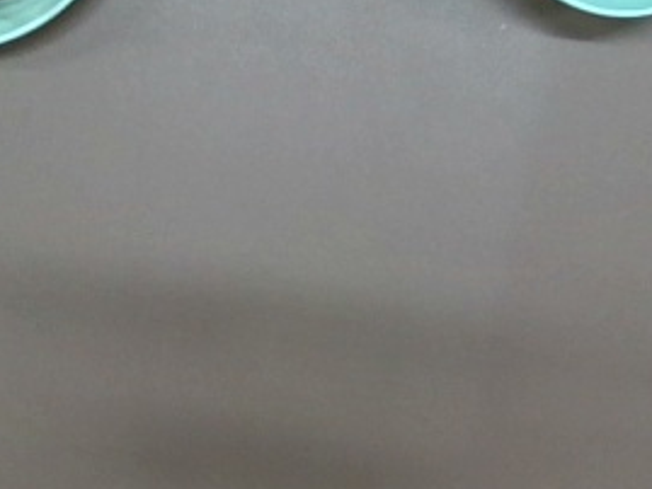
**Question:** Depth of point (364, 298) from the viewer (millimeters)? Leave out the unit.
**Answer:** 530

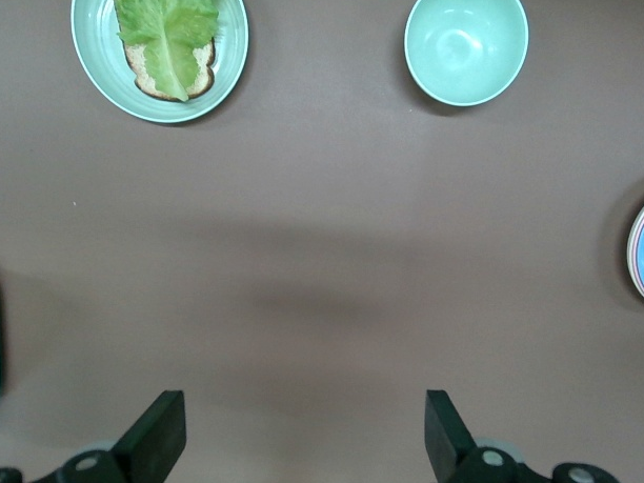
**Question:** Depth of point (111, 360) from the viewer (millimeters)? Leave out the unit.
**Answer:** 574

